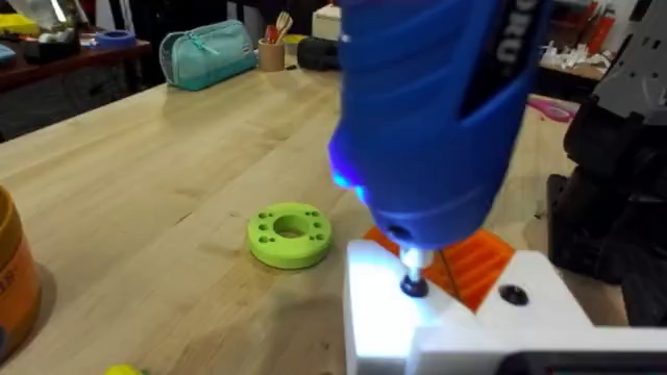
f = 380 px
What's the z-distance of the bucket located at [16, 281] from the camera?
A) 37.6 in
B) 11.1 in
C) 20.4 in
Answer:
B)
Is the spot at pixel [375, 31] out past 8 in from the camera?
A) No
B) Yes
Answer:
A)
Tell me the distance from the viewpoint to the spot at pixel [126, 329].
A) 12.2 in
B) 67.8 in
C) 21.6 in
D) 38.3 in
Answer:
A)
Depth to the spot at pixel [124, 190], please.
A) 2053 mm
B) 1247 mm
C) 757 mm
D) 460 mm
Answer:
D)
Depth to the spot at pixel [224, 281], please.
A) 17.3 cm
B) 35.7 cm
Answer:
B)
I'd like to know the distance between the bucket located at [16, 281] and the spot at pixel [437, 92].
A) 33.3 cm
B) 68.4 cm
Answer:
A)
